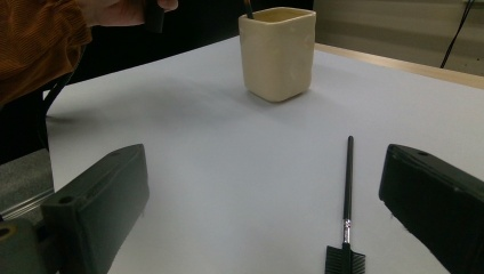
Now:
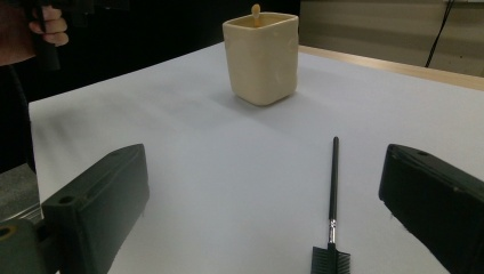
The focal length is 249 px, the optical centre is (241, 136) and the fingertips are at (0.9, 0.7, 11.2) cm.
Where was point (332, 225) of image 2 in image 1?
[347, 225]
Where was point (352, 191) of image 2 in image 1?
[367, 191]
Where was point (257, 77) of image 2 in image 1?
[272, 72]
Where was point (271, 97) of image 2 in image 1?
[284, 94]
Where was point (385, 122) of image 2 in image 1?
[400, 122]
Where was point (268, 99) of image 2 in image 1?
[282, 96]
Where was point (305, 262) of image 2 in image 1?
[318, 261]
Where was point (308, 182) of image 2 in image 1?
[322, 180]
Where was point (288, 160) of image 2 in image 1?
[301, 158]
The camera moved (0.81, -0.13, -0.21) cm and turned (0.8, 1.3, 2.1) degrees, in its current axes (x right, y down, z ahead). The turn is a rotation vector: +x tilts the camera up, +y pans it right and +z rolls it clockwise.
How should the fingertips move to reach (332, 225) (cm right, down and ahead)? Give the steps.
Match in image 1: (347, 225)
Lens distortion: small
Corrected for the turn = (347, 225) rotated by (-0.8, -1.3, -2.1) degrees = (344, 224)
Parallax in x = 344 − 332 = 12 px
Pixels from centre = 344 − 241 = 103 px
Depth = (focal length × move right − pixels from centre × move ahead) ÷ parallax = (249 × 0.81 − 103 × (-0.21)) ÷ 12 = (201.69 − (-21.63)) ÷ 12 = 223.32 ÷ 12 = 18.6 cm
Right of the camera = (x − centre x) × depth ÷ focal length = (332 − 241) × 18.6 ÷ 249 = 6.8 cm
Down from the camera = (y − centre y) × depth ÷ focal length = (225 − 136) × 18.6 ÷ 249 = 6.6 cm
From the fingertips = (right, down, depth) − fingertips = (6.8, 6.6, 18.6) − (0.9, 0.7, 11.2) = (5.9, 5.9, 7.4) cm
If I closed now, would that point be between the fingertips? no
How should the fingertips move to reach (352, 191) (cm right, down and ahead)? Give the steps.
Match in image 1: (367, 191)
Lens distortion: small
Corrected for the turn = (367, 191) rotated by (-0.8, -1.3, -2.1) degrees = (362, 189)
Parallax in x = 362 − 352 = 10 px
Pixels from centre = 362 − 241 = 121 px
Depth = (focal length × move right − pixels from centre × move ahead) ÷ parallax = (249 × 0.81 − 121 × (-0.21)) ÷ 10 = (201.69 − (-25.41)) ÷ 10 = 227.1 ÷ 10 = 22.7 cm
Right of the camera = (x − centre x) × depth ÷ focal length = (352 − 241) × 22.7 ÷ 249 = 10.1 cm
Down from the camera = (y − centre y) × depth ÷ focal length = (191 − 136) × 22.7 ÷ 249 = 5.0 cm
From the fingertips = (right, down, depth) − fingertips = (10.1, 5.0, 22.7) − (0.9, 0.7, 11.2) = (9.2, 4.3, 11.5) cm
If I closed now, would that point be between the fingertips? no
